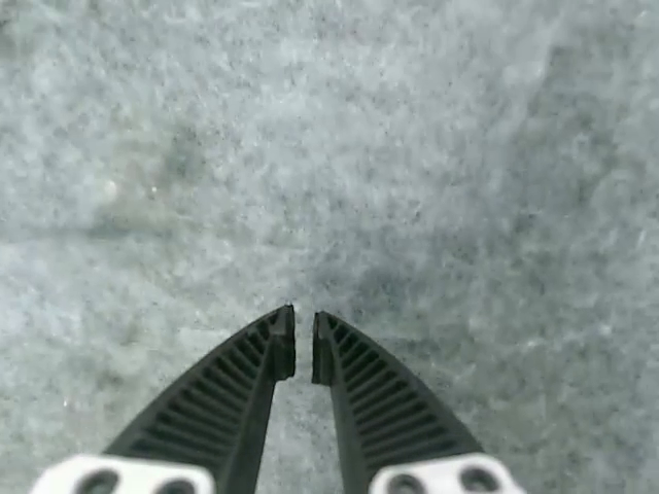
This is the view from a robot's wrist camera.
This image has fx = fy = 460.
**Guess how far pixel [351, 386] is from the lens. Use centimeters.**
10.1 centimeters.

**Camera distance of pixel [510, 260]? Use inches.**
I'd estimate 5.4 inches.

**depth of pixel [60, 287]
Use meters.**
0.148 meters.

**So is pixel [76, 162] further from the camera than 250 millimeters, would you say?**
no

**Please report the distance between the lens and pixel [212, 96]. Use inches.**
Approximately 6.0 inches.

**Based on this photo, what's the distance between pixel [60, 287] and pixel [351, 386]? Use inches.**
approx 4.1 inches

